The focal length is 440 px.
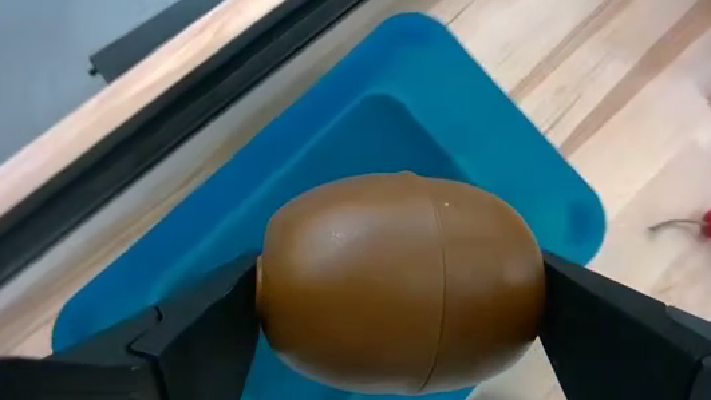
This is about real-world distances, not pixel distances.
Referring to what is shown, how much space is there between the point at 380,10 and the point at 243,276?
194mm

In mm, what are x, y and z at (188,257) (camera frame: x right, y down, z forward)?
(-82, 28, 215)

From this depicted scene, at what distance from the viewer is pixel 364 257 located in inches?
3.21

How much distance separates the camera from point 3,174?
20.8 cm

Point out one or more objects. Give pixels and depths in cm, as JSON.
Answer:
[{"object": "brown egg-shaped kiwi", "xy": [401, 281], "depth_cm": 8.1}, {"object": "shallow teal-blue plastic box", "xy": [471, 127], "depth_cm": 20.3}]

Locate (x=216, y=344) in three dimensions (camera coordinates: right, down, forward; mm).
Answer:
(-24, 25, 76)

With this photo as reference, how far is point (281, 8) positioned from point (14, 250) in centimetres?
16.6

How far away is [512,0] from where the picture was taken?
24.7 cm

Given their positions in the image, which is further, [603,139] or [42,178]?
[603,139]

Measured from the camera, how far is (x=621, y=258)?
24.9cm

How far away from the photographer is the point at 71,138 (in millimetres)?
211

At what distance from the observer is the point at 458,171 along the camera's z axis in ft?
0.78

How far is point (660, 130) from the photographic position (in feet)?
0.84

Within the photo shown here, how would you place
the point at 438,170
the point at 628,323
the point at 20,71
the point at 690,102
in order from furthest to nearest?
the point at 20,71 → the point at 690,102 → the point at 438,170 → the point at 628,323

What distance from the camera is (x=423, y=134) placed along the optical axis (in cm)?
23.6

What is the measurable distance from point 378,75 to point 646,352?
0.17m

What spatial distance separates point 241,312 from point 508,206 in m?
0.06

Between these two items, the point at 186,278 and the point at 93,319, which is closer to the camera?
the point at 93,319
